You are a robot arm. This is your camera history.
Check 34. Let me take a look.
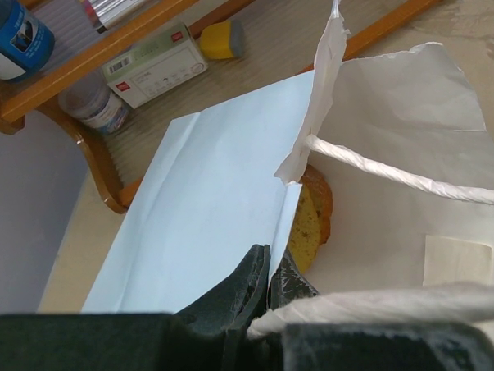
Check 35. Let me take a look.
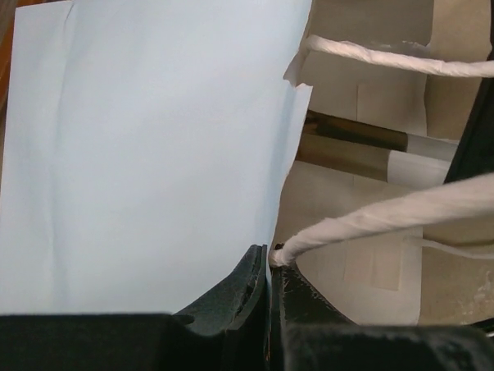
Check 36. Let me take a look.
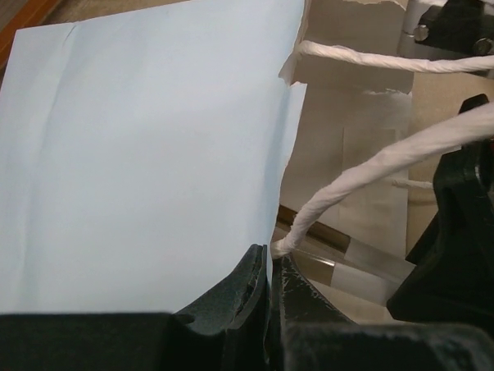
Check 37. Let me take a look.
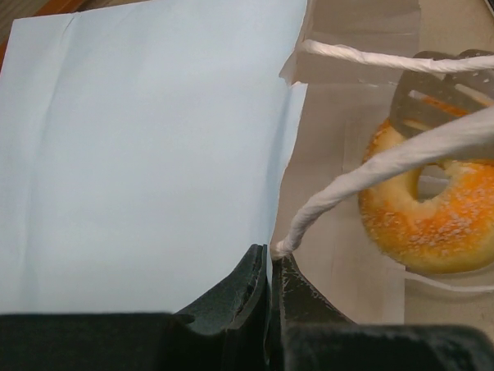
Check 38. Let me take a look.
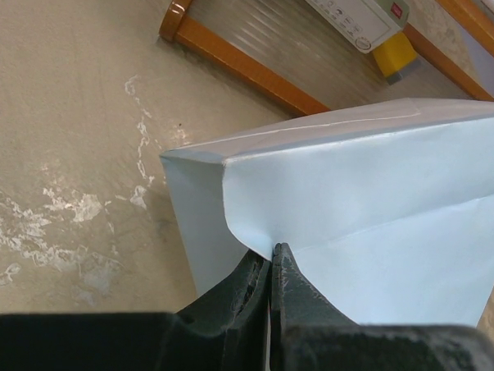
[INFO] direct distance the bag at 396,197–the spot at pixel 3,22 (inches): 11
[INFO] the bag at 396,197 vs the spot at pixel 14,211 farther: spot at pixel 14,211
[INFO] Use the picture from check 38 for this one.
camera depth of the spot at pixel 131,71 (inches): 11
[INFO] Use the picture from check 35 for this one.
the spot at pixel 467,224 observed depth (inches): 9
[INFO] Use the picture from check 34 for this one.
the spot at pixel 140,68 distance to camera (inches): 17
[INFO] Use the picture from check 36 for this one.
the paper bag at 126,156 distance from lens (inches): 8
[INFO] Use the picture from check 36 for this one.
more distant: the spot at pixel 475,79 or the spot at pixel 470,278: spot at pixel 475,79
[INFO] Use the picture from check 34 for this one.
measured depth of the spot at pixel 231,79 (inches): 18
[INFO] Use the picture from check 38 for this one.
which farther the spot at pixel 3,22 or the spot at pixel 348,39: spot at pixel 348,39
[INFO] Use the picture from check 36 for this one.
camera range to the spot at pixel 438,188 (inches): 5
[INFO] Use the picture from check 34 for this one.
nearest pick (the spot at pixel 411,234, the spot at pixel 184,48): spot at pixel 411,234
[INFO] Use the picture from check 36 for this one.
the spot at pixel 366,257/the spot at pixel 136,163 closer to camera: spot at pixel 136,163
